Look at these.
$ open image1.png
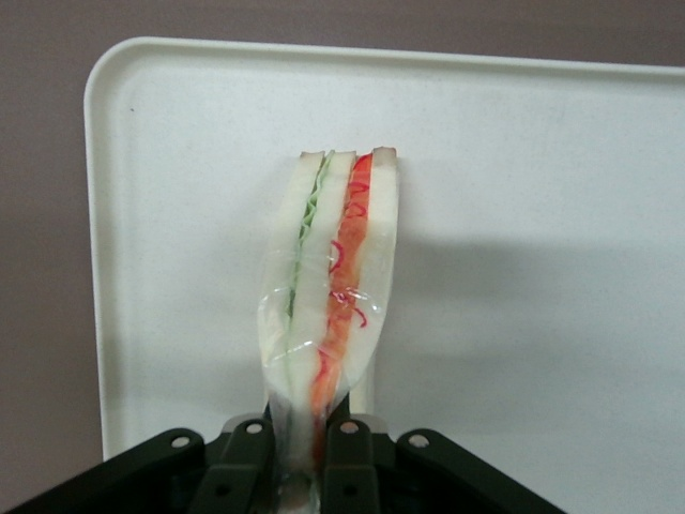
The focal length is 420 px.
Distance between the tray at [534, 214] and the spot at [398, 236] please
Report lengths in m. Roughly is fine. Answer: 0.07
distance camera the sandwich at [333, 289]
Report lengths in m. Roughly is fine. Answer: 0.15
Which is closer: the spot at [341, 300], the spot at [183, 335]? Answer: spot at [341, 300]
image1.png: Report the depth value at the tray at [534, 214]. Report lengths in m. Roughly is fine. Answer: 0.21
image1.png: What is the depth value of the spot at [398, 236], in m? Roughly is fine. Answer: 0.21
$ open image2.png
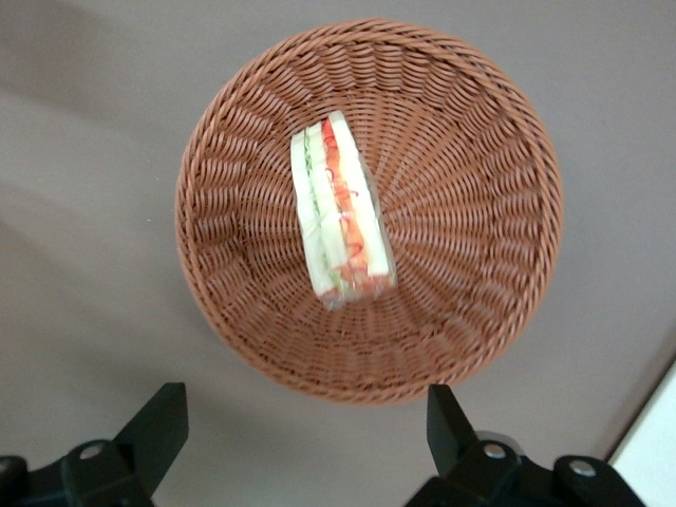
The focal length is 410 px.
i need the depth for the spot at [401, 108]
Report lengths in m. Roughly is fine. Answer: 0.33
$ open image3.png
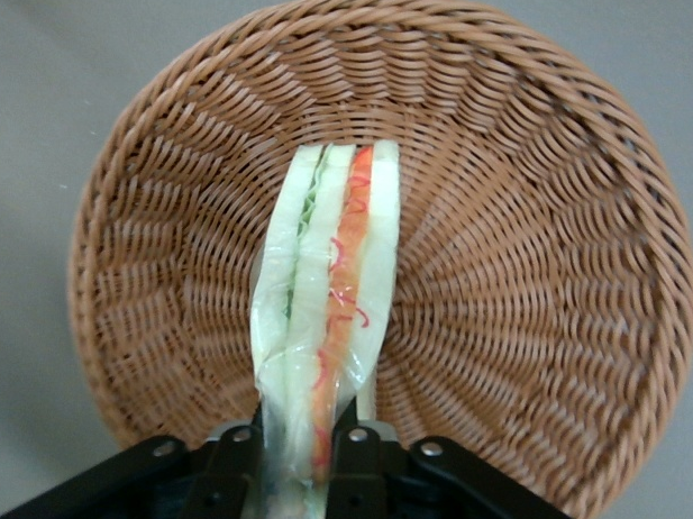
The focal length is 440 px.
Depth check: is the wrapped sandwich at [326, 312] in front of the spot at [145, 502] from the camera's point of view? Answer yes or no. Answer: no
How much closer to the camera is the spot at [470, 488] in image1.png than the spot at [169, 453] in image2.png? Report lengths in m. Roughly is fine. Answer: 0.04
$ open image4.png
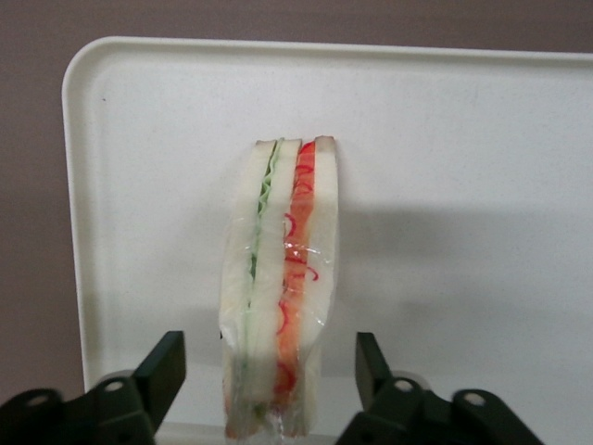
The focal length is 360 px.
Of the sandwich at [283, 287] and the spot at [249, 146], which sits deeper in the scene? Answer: spot at [249, 146]
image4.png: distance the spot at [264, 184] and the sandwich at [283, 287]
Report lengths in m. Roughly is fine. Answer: 0.06
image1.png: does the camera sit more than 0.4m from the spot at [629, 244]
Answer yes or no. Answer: no
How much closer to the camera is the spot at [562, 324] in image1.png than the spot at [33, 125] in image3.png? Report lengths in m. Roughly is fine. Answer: 0.04
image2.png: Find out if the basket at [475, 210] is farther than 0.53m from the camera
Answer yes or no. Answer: no
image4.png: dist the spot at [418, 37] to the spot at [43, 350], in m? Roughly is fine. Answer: 0.32
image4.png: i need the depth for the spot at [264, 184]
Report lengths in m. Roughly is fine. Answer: 0.18
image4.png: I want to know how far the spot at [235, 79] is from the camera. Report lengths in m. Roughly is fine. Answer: 0.21
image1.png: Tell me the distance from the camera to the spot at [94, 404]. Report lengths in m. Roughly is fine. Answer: 0.25
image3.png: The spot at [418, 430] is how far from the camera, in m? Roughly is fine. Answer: 0.26
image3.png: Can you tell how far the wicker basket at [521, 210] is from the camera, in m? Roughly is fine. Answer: 0.23
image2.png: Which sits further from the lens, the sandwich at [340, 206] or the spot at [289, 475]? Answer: spot at [289, 475]
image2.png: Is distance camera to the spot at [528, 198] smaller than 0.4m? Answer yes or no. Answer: yes
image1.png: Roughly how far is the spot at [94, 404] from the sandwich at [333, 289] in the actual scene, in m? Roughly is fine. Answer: 0.19
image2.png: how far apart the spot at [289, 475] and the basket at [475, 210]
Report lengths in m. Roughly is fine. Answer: 0.32
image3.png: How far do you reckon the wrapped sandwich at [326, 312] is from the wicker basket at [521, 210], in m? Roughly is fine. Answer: 0.14
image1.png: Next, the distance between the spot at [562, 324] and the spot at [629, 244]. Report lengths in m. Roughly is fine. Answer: 0.05
